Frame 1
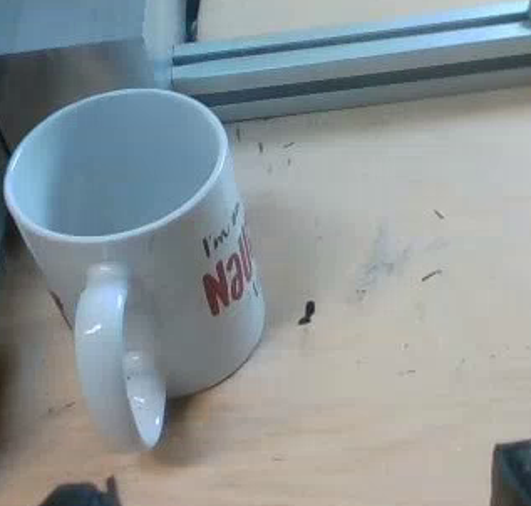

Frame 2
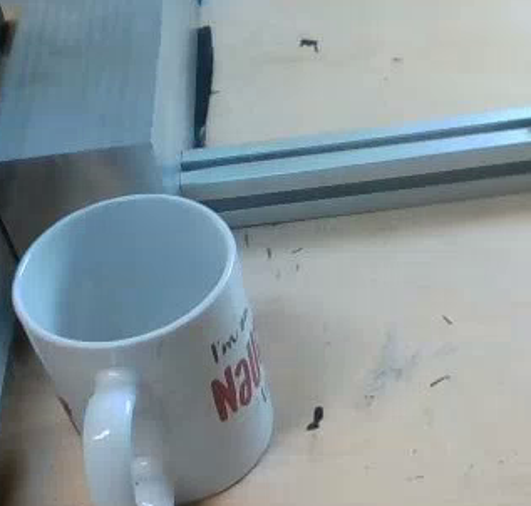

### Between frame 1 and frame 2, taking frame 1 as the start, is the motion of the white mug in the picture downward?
yes

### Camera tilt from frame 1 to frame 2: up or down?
up

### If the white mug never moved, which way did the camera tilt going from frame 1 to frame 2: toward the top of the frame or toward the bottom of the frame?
toward the top of the frame

